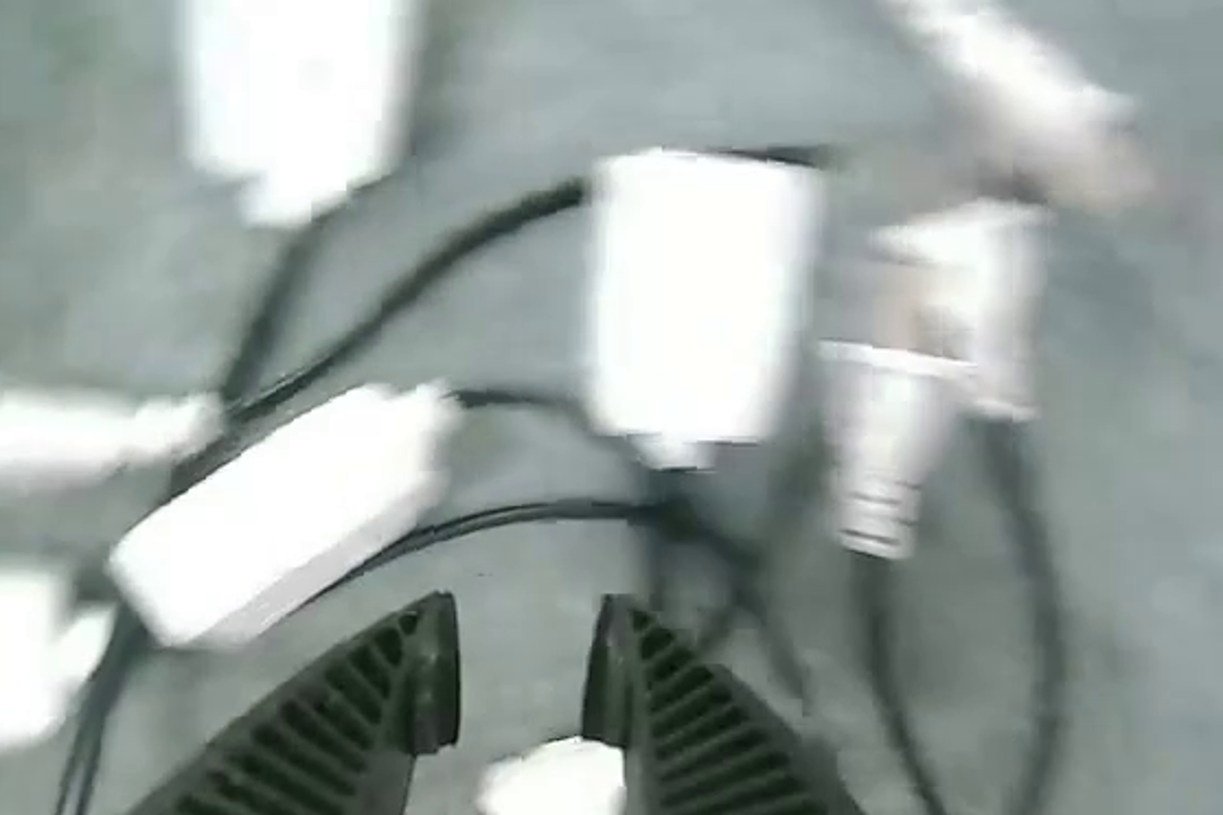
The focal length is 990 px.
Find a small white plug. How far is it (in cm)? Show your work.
Pixel: (7, 439)
Edge pixels: (72, 484), (80, 390)
Size in the image = √((80 − 72)² + (484 − 390)²) = 94 px
Actual size ≈ 1.7 cm
Distance = focal length × actual size / size in the image = 990 × 1.7 / 94 = 17.9 cm
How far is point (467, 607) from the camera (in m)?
0.195
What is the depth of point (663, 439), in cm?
18.2
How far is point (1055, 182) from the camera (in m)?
0.199
